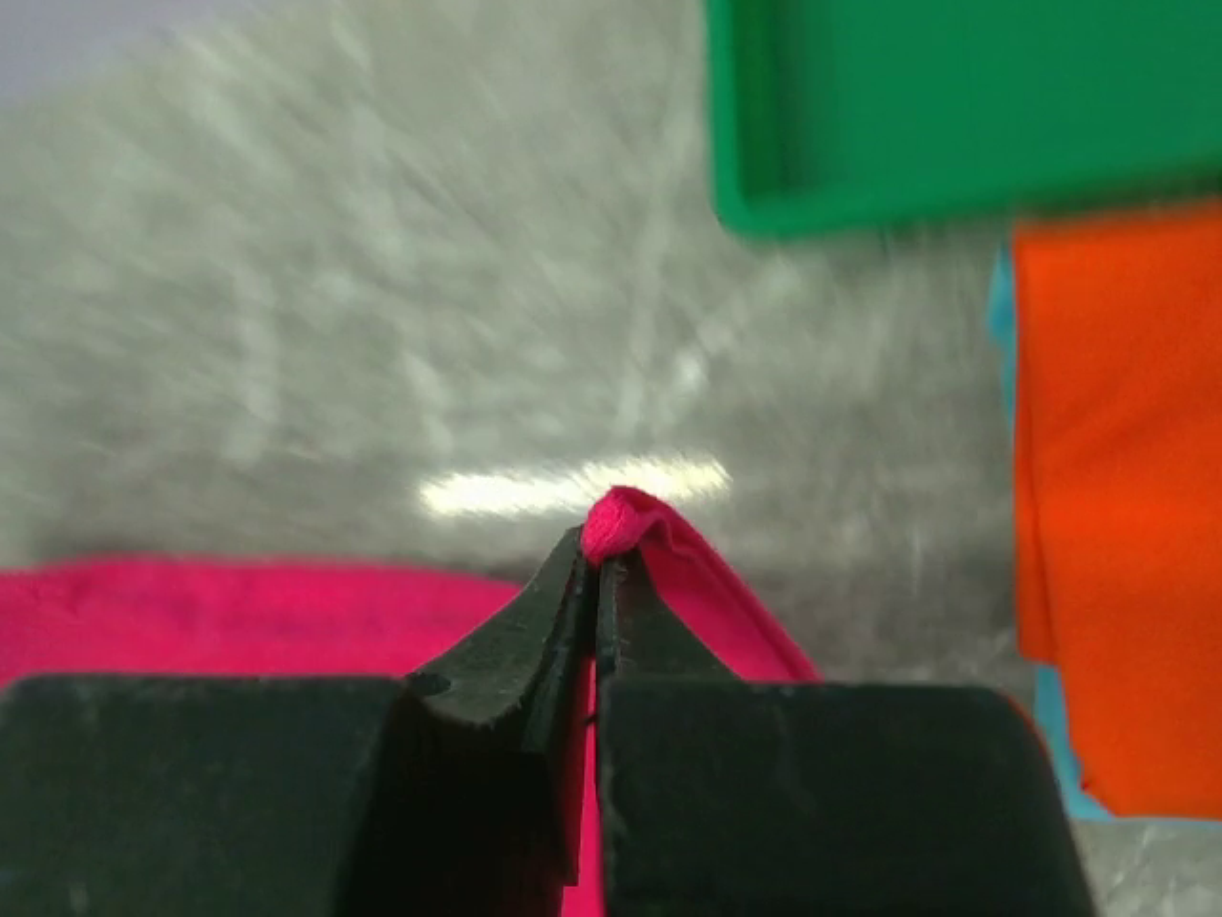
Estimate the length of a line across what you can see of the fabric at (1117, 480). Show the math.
Actual size: about 21.7 cm
Edges: (1117, 218), (1117, 812)
Size in the image = 812 - 218 = 594 px
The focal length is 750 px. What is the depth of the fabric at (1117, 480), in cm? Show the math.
Depth = focal length * actual size / size in the image = 750 * 21.7 / 594 = 27.4 cm
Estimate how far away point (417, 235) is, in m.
0.437
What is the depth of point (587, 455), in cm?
38.6
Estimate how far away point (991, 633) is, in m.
0.314
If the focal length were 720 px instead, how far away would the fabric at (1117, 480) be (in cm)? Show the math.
Depth = focal length * actual size / size in the image = 720 * 21.7 / 594 = 26.3 cm
